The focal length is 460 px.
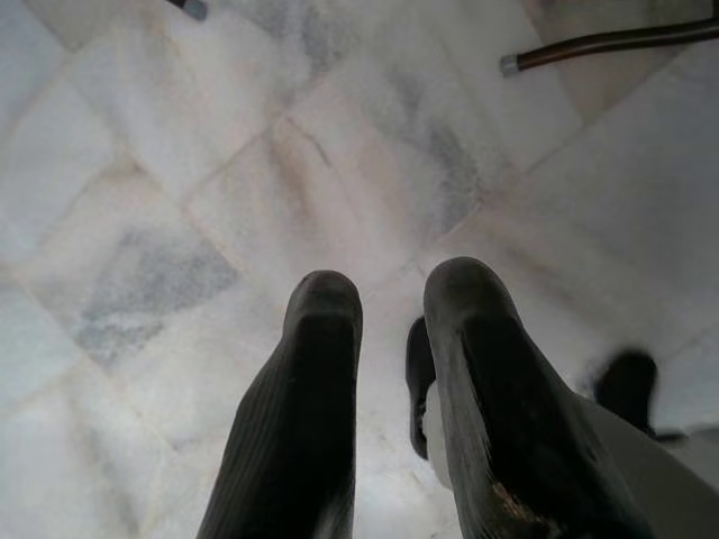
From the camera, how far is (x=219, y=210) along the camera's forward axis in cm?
66.5

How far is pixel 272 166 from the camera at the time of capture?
0.659 meters

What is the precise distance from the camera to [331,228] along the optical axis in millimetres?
657

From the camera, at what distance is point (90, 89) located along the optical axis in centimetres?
67.3

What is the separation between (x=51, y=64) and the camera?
0.677 m

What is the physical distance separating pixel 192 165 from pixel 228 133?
7.0 centimetres

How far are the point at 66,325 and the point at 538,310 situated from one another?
69.4 centimetres

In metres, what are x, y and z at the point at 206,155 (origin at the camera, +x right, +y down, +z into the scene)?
(-0.223, -0.159, 0.664)

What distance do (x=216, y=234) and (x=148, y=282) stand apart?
127mm

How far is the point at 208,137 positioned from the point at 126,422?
1.453 feet

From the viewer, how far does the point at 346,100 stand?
652 millimetres

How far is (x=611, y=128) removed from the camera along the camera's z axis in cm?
63.0

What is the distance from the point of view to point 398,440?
0.663m

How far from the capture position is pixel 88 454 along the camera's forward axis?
0.699 m

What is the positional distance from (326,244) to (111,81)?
393 mm

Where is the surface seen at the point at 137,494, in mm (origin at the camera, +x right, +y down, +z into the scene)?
(-338, 345, 695)

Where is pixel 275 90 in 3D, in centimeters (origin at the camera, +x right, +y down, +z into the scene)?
(-12.2, -25.0, 65.7)

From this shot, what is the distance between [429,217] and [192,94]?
0.382 m
